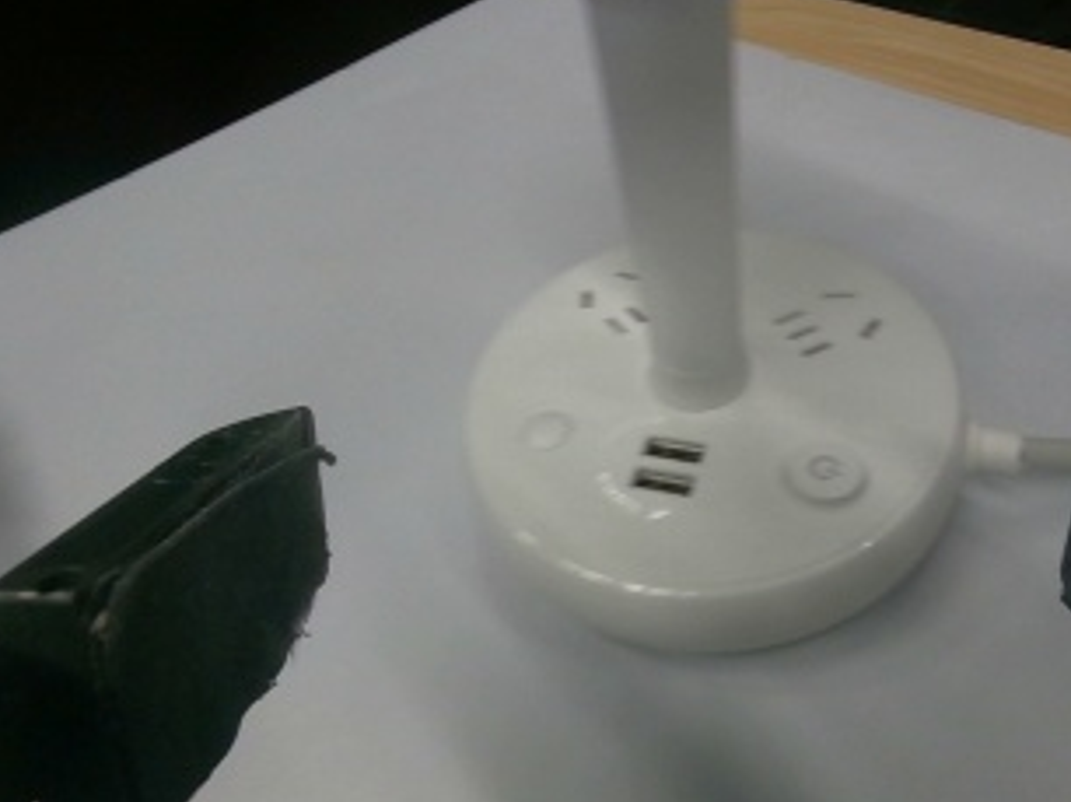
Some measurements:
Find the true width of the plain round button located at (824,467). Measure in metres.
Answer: 0.016 m
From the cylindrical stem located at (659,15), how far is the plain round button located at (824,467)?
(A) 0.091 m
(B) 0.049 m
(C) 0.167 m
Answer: A
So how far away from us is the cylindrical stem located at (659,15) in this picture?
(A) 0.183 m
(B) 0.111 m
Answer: B
